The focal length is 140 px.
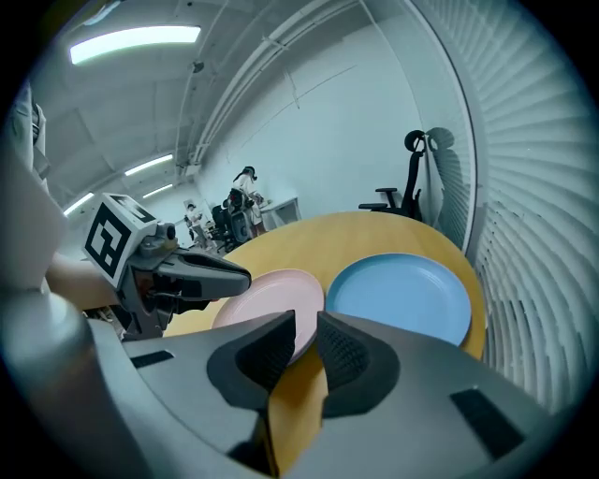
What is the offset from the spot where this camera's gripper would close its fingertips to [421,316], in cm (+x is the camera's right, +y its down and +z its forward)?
(20.6, 7.3, 7.0)

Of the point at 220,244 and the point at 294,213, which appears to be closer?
the point at 294,213

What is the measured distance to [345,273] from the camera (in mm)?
310

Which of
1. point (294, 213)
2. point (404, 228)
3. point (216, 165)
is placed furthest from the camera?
point (216, 165)

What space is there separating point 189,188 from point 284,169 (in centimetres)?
478.8

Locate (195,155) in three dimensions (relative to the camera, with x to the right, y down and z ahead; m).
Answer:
(-2.876, -2.291, 2.902)

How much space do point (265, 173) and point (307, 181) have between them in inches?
38.67

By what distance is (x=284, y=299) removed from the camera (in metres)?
0.32

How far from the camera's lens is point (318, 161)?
1.83 metres

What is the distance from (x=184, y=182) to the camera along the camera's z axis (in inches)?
172.49

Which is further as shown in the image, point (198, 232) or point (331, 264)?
point (198, 232)

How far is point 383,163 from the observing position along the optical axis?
4.403ft

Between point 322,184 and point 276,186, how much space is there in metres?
0.97

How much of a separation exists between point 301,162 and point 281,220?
110.2 cm

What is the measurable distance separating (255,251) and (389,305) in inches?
23.44

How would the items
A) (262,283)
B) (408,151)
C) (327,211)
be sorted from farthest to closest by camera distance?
(327,211), (408,151), (262,283)

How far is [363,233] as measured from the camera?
509mm

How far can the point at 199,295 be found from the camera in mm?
126

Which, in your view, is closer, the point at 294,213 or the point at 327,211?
the point at 327,211

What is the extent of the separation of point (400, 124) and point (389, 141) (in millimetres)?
209

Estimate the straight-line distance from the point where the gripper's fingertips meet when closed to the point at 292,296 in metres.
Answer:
0.22

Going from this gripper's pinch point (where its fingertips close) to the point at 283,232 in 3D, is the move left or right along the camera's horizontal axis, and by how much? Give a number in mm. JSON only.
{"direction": "left", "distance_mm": 104}

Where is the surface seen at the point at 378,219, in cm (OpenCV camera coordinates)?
(33.8, -9.6, 57.9)

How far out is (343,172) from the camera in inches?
67.24

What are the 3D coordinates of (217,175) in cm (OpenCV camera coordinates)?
(-249.9, -193.8, 357.7)

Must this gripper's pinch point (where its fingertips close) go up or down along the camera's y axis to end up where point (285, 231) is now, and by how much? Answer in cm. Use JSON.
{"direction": "up", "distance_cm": 10.7}

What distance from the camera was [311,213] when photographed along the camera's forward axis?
7.739ft
